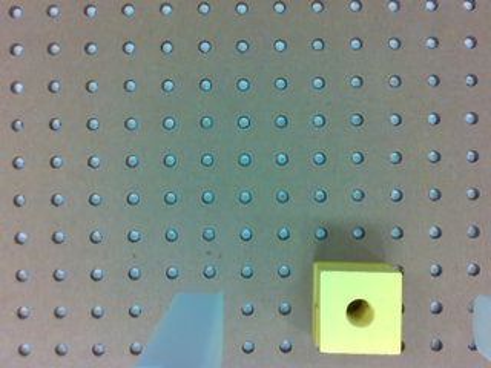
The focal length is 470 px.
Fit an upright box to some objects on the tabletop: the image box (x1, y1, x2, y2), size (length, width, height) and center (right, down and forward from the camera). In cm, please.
yellow block: [313, 262, 402, 354], [6.3, 6.2, 3.7], [8.2, 9.2, 36.1] cm

